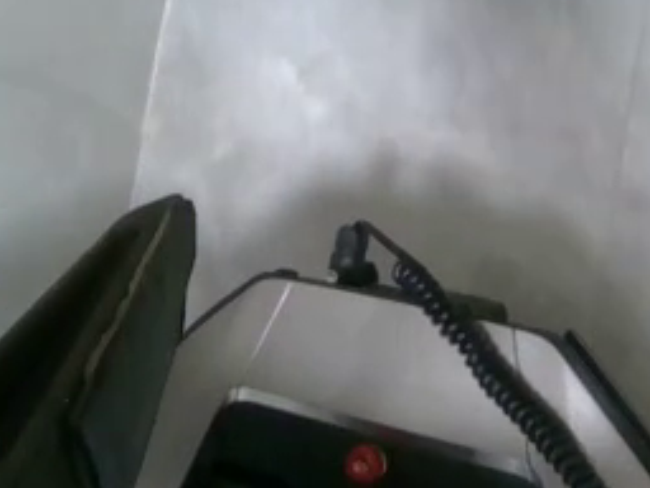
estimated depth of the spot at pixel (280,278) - 639 mm.
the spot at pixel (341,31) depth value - 917 mm.
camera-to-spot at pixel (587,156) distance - 784 mm.
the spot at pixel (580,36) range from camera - 796 mm.
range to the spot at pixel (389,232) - 875 mm.
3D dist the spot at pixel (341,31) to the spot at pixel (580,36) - 263 mm.
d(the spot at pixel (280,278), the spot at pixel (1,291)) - 395 mm.
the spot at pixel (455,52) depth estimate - 856 mm.
